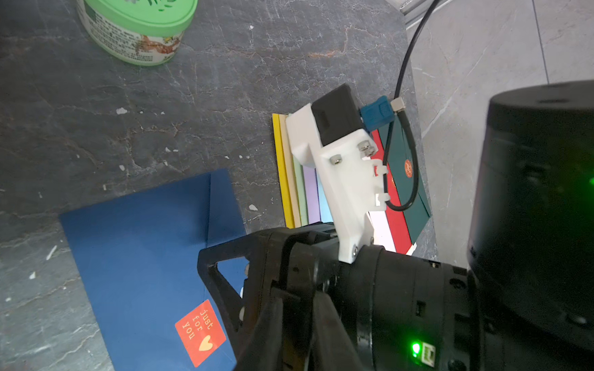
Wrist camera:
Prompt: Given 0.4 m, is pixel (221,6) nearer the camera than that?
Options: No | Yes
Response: Yes

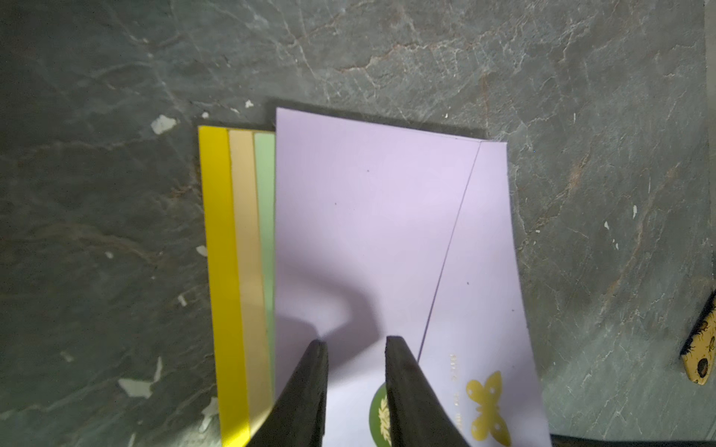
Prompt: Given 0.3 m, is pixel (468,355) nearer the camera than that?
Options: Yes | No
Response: Yes

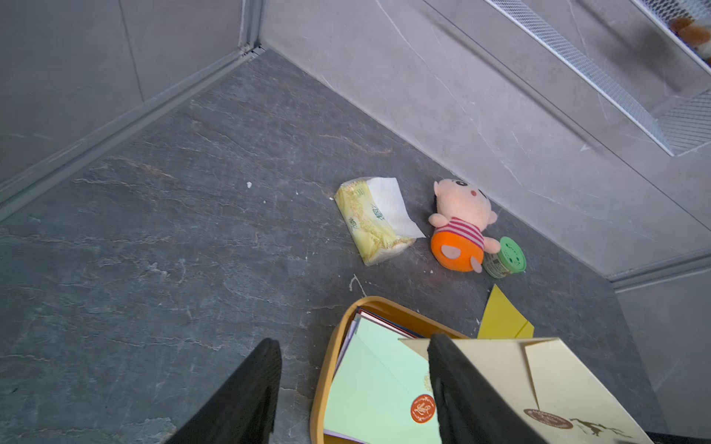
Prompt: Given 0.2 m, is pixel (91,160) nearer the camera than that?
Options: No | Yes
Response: No

